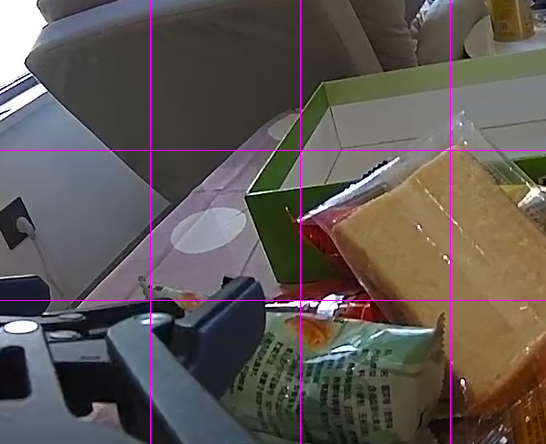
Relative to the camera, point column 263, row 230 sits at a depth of 0.387m.
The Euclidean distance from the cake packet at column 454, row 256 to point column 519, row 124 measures 0.307m.
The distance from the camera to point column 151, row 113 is 0.938m.
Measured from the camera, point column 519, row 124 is 0.491m away.
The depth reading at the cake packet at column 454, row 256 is 0.237m.
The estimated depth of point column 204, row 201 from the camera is 0.562m.
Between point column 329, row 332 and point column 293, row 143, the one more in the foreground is point column 329, row 332.
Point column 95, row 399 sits 0.092m from the camera.
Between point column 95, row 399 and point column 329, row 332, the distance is 0.141m.
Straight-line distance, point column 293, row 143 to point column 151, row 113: 0.537m.
